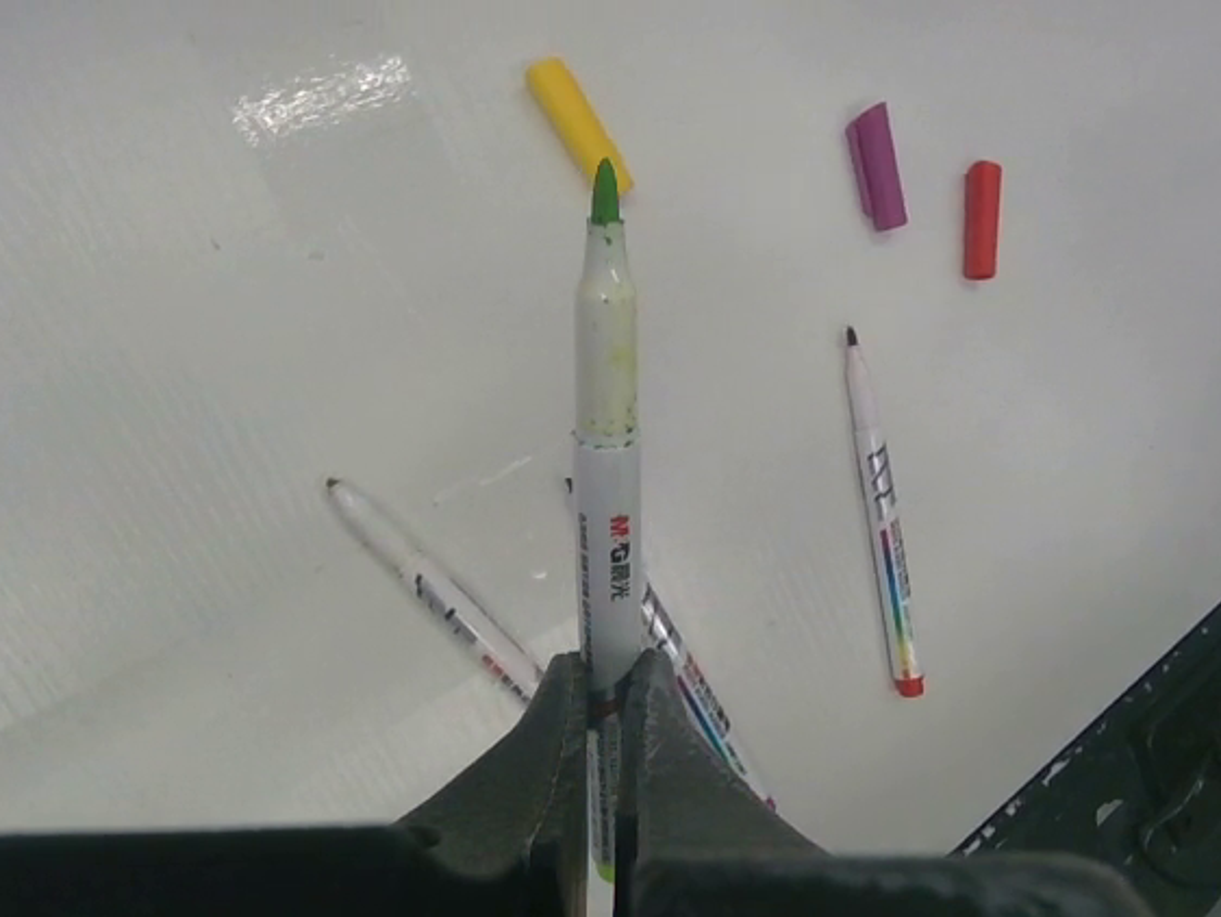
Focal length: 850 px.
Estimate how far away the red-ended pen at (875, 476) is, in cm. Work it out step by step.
Physical span ≈ 13.5 cm
Edges: (851, 328), (912, 697)
Span in pixels = sqrt((912 - 851)^2 + (697 - 328)^2) = 374 px
Distance = focal length * physical span / span in pixels = 850 * 13.5 / 374 = 30.7 cm
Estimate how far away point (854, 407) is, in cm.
29.7
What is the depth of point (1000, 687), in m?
0.341
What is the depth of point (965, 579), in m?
0.330
